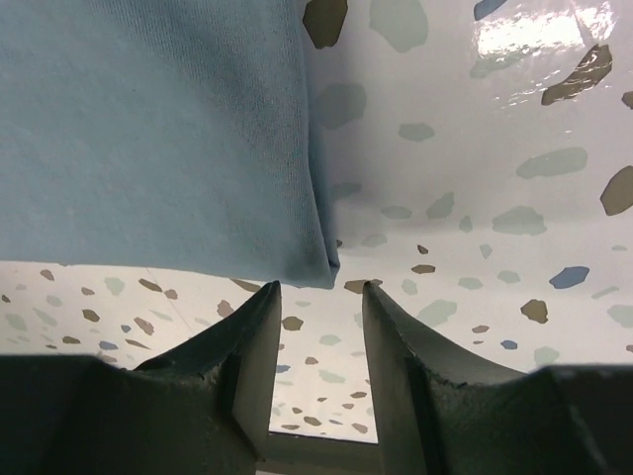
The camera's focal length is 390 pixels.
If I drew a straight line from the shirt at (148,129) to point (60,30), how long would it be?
~0.033 meters
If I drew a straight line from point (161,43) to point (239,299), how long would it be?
~0.143 meters
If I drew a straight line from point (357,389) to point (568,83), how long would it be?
~0.223 meters
